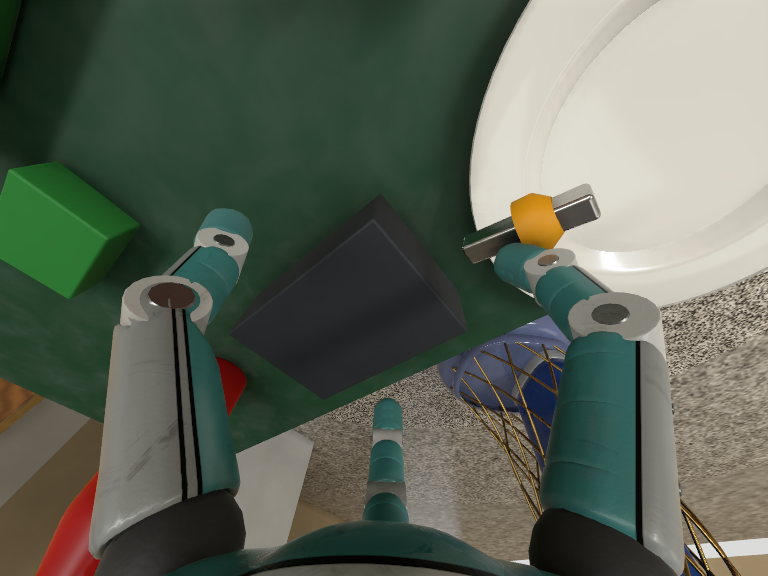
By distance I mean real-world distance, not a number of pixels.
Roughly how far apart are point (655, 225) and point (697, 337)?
157.5 cm

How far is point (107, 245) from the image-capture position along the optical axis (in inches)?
7.71

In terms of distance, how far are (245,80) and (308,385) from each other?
0.663 ft

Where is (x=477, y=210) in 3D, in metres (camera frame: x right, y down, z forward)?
(0.059, -0.049, 0.172)

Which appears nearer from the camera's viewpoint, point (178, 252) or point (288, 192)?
point (288, 192)

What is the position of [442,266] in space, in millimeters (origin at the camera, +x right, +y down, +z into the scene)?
(47, -17, 216)

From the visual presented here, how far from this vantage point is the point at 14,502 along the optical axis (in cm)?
144.6

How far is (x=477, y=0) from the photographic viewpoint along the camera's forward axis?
0.434ft

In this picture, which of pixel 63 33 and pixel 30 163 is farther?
pixel 30 163

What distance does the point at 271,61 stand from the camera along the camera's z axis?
151 millimetres

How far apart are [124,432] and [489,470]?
2510 mm

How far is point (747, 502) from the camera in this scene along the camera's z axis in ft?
6.554

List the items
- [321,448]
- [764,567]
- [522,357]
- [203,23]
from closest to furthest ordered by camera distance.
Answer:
[203,23]
[522,357]
[321,448]
[764,567]

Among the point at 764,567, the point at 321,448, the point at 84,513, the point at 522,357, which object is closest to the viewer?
the point at 84,513

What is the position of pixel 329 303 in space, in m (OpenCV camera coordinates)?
(-0.032, 0.009, 0.159)

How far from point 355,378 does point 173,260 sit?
0.186 m

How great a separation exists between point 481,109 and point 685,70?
10.4 cm

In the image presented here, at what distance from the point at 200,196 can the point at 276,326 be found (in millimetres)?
116

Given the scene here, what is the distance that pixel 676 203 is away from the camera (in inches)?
6.81

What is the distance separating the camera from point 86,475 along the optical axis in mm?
1677

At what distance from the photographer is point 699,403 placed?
1.422 meters

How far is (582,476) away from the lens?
0.145ft

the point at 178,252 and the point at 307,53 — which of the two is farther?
the point at 178,252
